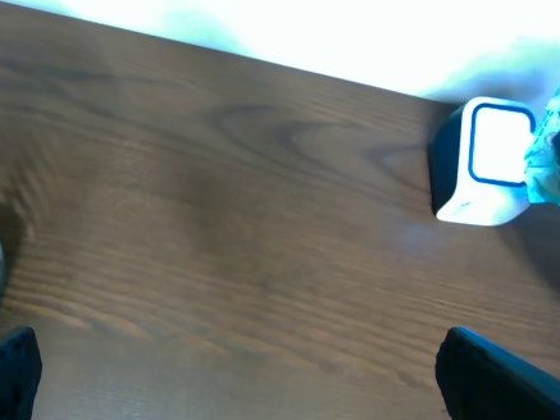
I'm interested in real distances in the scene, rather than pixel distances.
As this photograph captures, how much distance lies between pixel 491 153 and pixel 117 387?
43.7 cm

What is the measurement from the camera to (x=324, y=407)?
40.1 centimetres

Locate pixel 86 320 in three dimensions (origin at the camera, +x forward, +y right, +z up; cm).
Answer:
(37.7, -18.3, -10.5)

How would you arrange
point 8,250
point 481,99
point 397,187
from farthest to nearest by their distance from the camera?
1. point 397,187
2. point 481,99
3. point 8,250

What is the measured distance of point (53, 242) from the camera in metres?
0.394

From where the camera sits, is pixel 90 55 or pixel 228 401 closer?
pixel 228 401

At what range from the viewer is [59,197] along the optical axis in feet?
1.347

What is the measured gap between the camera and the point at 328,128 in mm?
513

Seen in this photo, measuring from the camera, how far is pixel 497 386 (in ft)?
0.259

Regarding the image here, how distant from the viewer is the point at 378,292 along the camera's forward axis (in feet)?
1.489

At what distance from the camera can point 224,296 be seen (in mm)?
416

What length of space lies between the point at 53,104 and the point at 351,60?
1.168 ft

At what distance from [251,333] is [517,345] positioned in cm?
28.6

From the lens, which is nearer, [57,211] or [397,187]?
[57,211]

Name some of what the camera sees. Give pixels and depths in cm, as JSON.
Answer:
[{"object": "scanner", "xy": [485, 164], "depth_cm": 45.3}]

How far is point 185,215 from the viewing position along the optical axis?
1.427ft

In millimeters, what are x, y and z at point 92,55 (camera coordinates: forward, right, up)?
(477, -226, 187)

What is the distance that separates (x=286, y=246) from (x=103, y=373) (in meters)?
0.216
